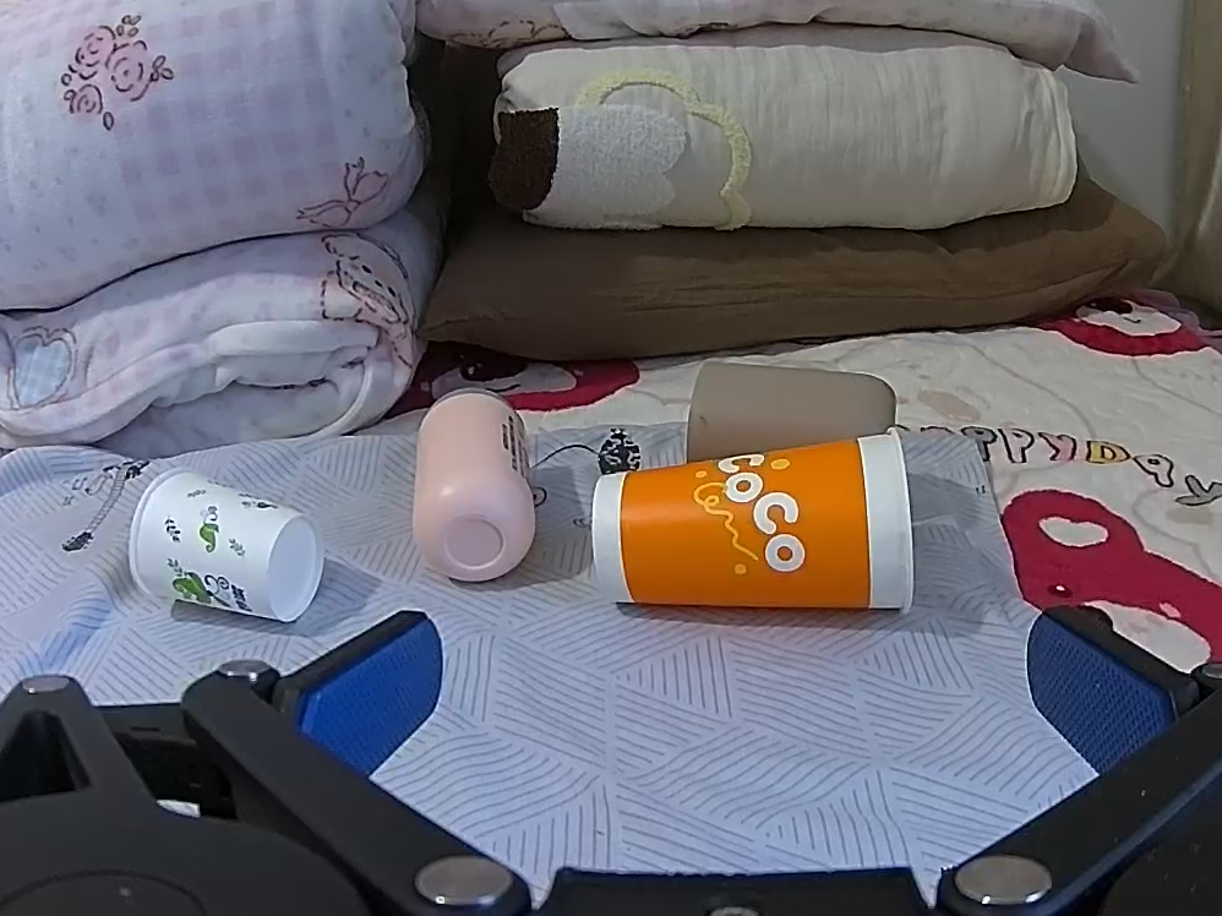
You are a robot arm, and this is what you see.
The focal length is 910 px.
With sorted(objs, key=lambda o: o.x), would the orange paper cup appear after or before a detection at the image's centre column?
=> after
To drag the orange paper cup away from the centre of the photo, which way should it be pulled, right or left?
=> right
